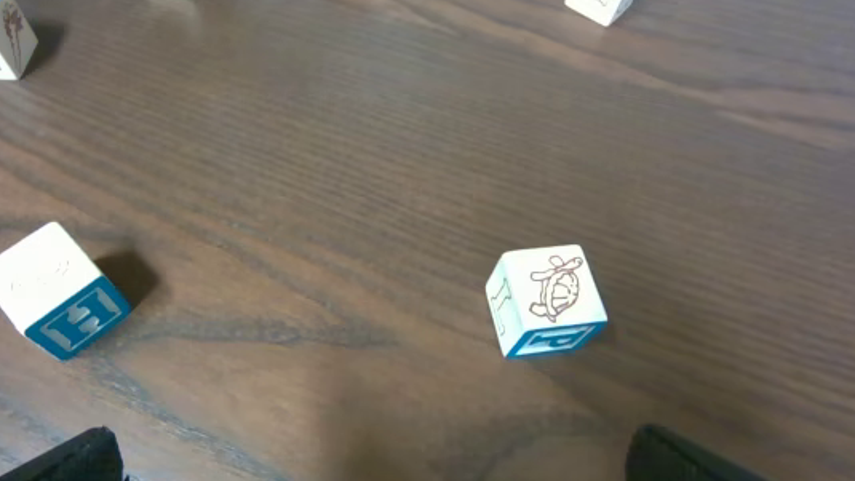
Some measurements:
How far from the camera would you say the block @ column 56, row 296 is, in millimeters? 167 mm
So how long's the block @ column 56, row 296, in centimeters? 4.2 cm
